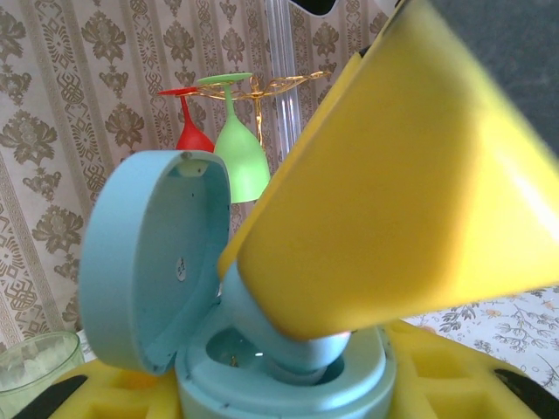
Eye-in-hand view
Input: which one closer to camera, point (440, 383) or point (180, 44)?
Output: Point (440, 383)
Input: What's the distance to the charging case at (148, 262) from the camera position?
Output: About 6.1 cm
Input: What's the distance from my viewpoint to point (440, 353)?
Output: About 7.5 cm
